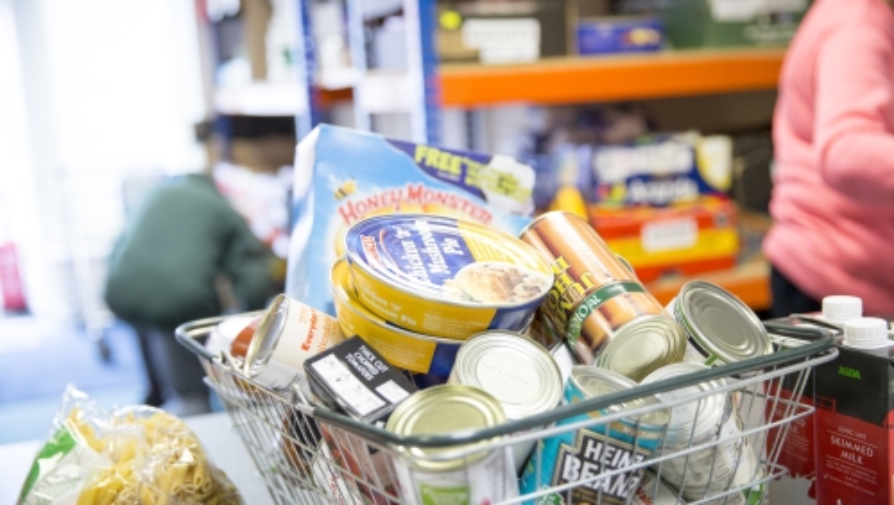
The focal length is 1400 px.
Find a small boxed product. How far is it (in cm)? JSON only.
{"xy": [389, 188], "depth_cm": 110.1}
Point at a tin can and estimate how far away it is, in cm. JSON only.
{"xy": [445, 274], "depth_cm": 95.0}
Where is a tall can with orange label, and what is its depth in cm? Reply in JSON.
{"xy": [602, 301], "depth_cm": 95.0}
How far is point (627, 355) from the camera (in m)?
0.94
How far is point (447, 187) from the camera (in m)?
1.11
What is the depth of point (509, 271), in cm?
95.4
